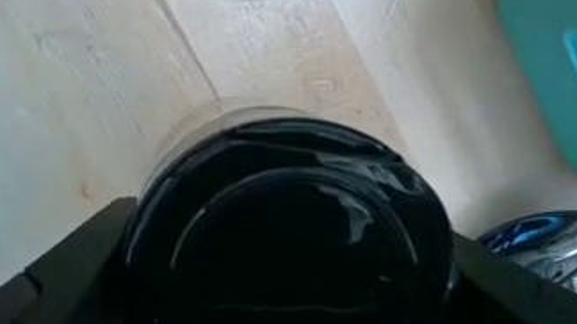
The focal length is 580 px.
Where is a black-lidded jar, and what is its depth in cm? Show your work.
Location: (287, 251)
Edges: (127, 276), (453, 276)
Size in pixels = 453 - 127 = 326 px
Physical size ≈ 4.2 cm
Depth = focal length × physical size / size in pixels = 580 × 4.2 / 326 = 7.5 cm
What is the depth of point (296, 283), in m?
0.072
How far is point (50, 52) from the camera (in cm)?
17.2
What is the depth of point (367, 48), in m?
0.175
